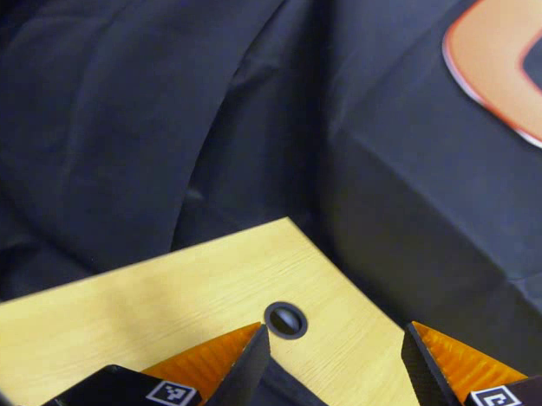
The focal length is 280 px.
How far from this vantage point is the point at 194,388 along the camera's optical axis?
2.99 inches

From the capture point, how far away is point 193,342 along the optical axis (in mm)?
253

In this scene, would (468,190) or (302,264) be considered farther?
(302,264)

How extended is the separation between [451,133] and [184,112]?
45.6 cm

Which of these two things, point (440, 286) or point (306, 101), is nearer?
point (440, 286)

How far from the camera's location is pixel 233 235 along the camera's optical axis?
411 mm

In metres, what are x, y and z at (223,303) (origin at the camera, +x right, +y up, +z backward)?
(-0.063, -0.133, -0.310)

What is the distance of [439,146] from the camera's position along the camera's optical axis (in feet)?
0.951

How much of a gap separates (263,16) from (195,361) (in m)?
0.519

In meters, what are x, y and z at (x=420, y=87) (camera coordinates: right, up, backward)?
(0.183, 0.179, -0.297)

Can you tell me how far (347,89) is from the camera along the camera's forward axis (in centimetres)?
36.4

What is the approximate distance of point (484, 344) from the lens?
255 mm

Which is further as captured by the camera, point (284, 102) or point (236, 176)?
point (236, 176)

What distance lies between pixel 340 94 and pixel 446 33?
19.3 cm

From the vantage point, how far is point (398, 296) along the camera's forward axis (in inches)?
14.11

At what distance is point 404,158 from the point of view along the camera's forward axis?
323 millimetres

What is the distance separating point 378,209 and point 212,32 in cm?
43.2

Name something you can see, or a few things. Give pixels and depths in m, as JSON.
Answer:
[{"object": "table", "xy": [140, 310], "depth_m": 0.256}, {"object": "round grommet", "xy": [285, 320], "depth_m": 0.316}, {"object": "booth wall", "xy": [400, 163], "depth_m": 0.328}]
